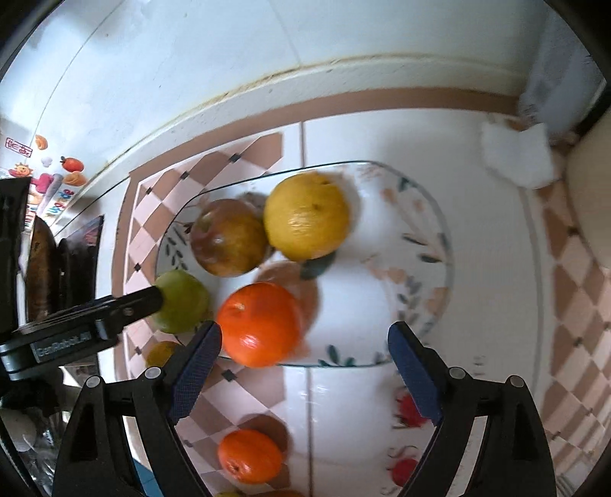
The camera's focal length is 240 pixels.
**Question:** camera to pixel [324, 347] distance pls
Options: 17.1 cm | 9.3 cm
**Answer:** 17.1 cm

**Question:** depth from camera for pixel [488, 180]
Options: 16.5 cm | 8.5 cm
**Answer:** 16.5 cm

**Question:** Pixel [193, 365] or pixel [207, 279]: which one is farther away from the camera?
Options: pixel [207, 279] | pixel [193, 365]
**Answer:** pixel [207, 279]

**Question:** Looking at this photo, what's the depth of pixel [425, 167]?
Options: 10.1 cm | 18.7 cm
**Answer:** 18.7 cm

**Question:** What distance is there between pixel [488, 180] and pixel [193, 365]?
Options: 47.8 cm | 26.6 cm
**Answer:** 26.6 cm

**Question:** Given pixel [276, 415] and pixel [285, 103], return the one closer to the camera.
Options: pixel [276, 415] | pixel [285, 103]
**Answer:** pixel [276, 415]

